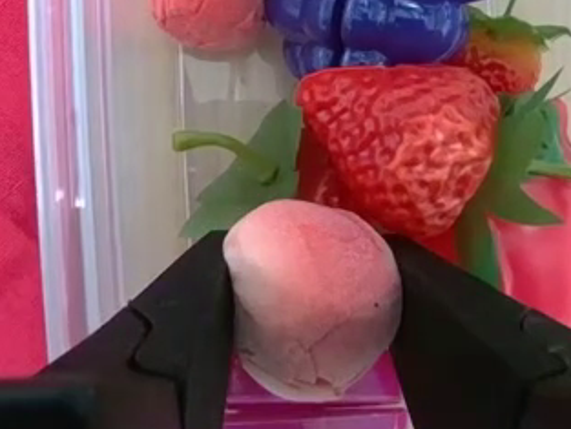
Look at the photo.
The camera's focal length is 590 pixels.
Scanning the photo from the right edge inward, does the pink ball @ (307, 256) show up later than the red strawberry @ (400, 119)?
yes
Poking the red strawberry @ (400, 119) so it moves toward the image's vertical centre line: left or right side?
right
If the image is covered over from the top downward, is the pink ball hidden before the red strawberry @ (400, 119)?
no
